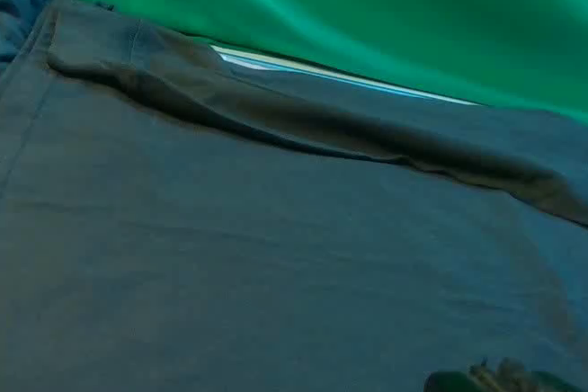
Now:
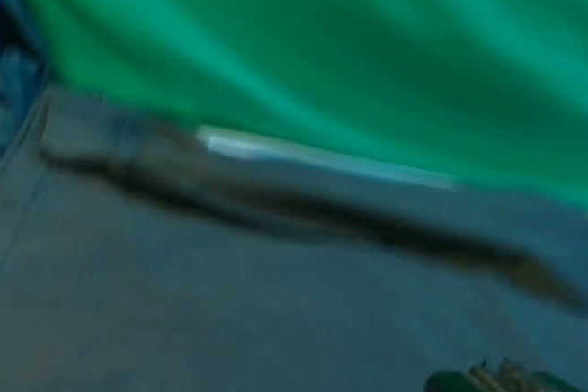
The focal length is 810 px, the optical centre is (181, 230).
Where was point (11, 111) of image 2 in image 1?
[17, 20]
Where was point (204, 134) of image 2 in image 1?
[217, 48]
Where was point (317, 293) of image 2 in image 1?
[332, 207]
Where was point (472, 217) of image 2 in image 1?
[490, 137]
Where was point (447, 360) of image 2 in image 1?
[461, 274]
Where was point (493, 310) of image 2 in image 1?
[510, 228]
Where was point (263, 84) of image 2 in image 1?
out of view
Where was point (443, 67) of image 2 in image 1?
out of view
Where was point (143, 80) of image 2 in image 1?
out of view
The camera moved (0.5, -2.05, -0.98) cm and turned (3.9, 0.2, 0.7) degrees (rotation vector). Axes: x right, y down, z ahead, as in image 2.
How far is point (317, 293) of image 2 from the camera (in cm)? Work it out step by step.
Match in image 1: (332, 207)
Lens distortion: small
Corrected for the turn = (332, 207) rotated by (-3.9, -0.2, -0.7) degrees = (329, 260)
Shift in y = 260 - 293 = -33 px
Pixels from centre = 260 - 230 = 30 px
Depth = (focal length * move down - pixels from centre * move ahead) / shift = (810 * (-2.05) - 30 * (-0.98)) / (-33) = (-1660.5 - (-29.4)) / (-33) = -1631.1 / (-33) = 49.4 cm
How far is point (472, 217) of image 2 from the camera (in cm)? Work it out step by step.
Match in image 1: (490, 137)
Lens distortion: small
Corrected for the turn = (490, 137) rotated by (-3.9, -0.2, -0.7) degrees = (484, 189)
Shift in y = 189 - 217 = -28 px
Pixels from centre = 189 - 230 = -41 px
Depth = (focal length * move down - pixels from centre * move ahead) / shift = (810 * (-2.05) - (-41) * (-0.98)) / (-28) = (-1660.5 - 40.18) / (-28) = -1700.68 / (-28) = 60.7 cm
